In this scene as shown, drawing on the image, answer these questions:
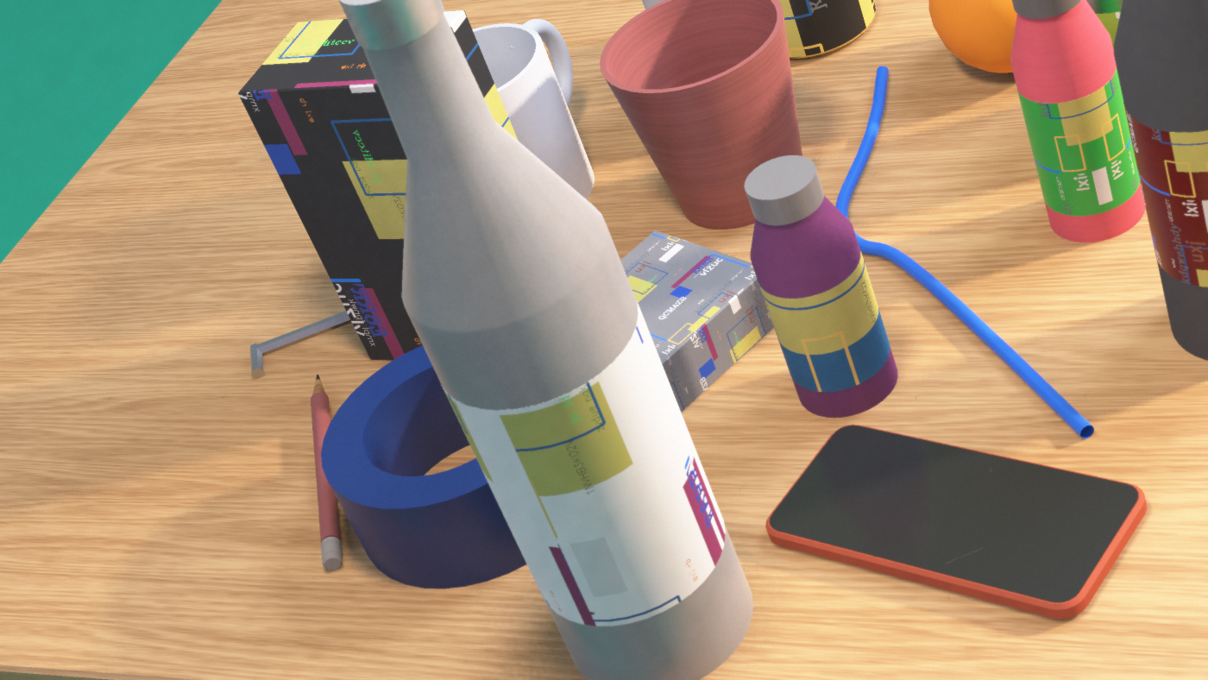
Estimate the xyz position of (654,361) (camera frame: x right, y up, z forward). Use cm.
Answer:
(1.8, -0.8, 76.8)

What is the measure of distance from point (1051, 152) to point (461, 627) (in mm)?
326

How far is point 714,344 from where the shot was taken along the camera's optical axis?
955mm

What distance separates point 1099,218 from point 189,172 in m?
0.577

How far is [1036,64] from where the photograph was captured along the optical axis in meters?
0.905

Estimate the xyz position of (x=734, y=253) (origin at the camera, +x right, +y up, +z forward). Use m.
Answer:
(0.063, 0.042, 1.036)

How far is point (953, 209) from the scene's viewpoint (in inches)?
39.63

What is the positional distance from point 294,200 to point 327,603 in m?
0.197

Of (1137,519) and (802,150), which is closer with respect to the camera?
(1137,519)

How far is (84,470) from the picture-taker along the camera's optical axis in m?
1.069

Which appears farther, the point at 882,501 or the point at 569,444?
the point at 882,501

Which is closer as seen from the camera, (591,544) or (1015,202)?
(591,544)

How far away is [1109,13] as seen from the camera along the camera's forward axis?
0.953 metres

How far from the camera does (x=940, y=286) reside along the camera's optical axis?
3.128 ft

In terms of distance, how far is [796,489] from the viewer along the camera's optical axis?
2.877 feet

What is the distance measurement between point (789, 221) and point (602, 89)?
0.357m

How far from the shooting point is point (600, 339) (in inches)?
28.94

